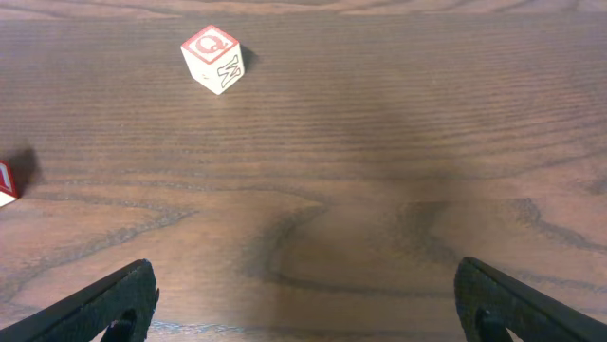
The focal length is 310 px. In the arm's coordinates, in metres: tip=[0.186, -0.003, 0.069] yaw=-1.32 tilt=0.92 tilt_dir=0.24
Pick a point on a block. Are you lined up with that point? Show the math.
Block: pixel (211, 48)
Spot straight below the gripper: (298, 305)
Error right in the image: about -0.061 m
Error up in the image: about 0.159 m
Image right, in the arm's axes = (cos(yaw), sin(yaw)) = (cos(-1.32), sin(-1.32)) = (0.248, -0.969)
Image up, in the arm's axes = (-sin(yaw), cos(yaw)) = (0.969, 0.248)
Move = error right * image right + error up * image up = -0.061 * (0.248, -0.969) + 0.159 * (0.969, 0.248) = (0.139, 0.099) m
Goal = tip + move = (0.186, -0.003) + (0.139, 0.099) = (0.325, 0.096) m
Length of the move = sqrt(0.139^2 + 0.099^2) = 0.171 m
Lined up (within 0.02 m)? 0.171 >= 0.02, so no
